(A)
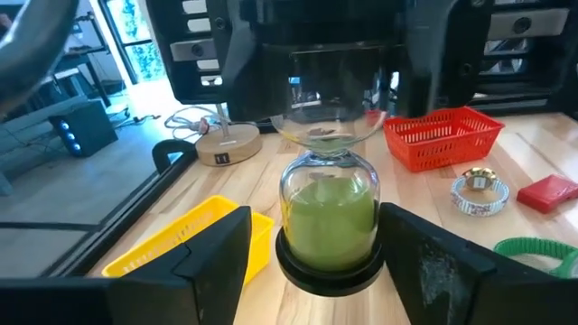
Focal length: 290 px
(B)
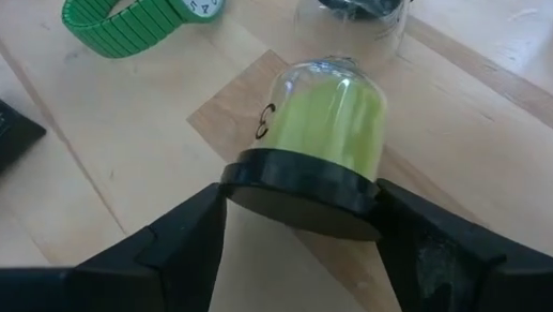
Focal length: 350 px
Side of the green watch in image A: right.
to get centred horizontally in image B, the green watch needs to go right.
